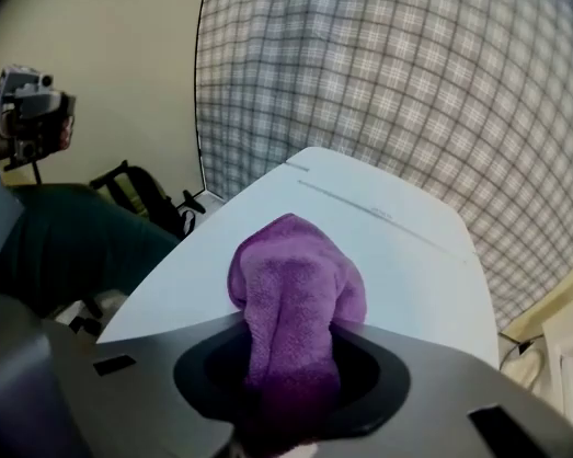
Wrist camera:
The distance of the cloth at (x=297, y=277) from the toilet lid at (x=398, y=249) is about 15 centimetres.
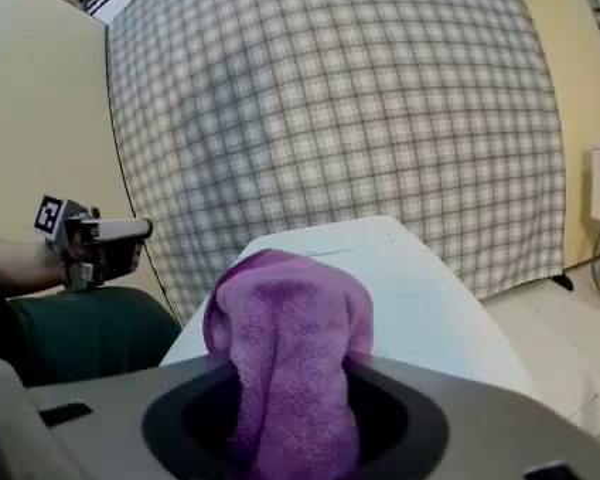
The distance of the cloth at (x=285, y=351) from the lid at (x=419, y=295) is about 22 centimetres.
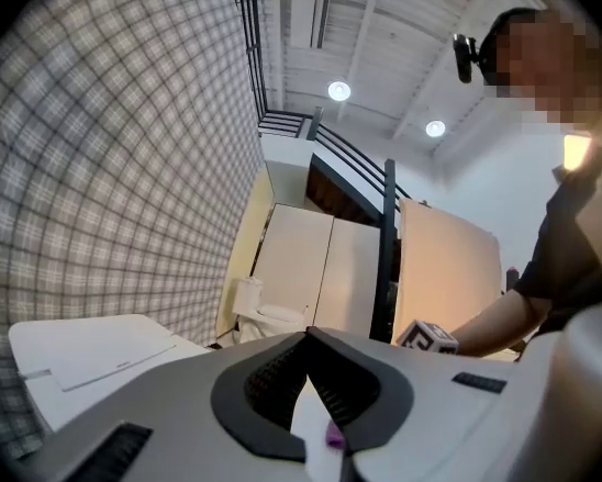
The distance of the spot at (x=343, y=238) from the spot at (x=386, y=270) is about 77 centimetres.
